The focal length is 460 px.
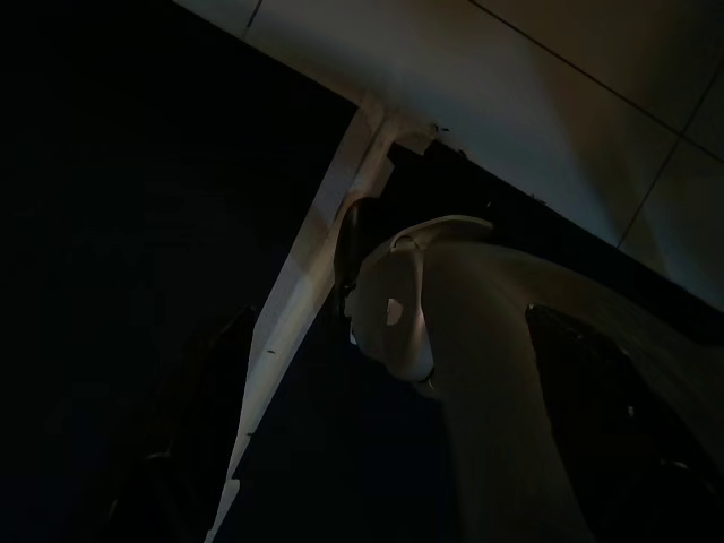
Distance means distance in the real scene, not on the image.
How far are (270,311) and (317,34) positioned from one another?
1.144 feet

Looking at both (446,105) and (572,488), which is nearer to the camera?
(572,488)

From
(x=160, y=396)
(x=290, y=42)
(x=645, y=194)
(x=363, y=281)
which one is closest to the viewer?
(x=160, y=396)

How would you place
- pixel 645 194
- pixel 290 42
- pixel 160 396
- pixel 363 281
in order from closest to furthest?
pixel 160 396 < pixel 363 281 < pixel 290 42 < pixel 645 194

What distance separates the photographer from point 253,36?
53.4 cm

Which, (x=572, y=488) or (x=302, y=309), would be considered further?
(x=302, y=309)

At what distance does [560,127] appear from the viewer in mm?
642

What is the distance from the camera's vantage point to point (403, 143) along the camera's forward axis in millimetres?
591

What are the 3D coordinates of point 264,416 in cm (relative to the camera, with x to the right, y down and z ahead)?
(-14.2, 20.0, 62.5)

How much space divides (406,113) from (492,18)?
6.71 inches

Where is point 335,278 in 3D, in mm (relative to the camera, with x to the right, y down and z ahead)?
(-42, 10, 598)

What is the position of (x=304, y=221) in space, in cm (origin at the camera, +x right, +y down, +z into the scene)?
(-8.1, -6.4, 58.7)

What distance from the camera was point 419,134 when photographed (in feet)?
1.945

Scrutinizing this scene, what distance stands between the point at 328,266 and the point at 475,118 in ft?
0.909

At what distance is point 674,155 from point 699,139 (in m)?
0.052

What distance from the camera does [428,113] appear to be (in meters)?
0.591

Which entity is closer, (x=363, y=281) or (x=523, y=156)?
(x=363, y=281)

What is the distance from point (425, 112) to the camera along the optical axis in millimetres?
590

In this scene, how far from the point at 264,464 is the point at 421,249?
0.511m

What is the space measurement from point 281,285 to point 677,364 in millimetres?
514

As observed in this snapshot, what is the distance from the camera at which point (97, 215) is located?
0.535 metres

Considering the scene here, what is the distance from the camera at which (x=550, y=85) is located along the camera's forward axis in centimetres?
62.9

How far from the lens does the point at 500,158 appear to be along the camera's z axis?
0.624 meters
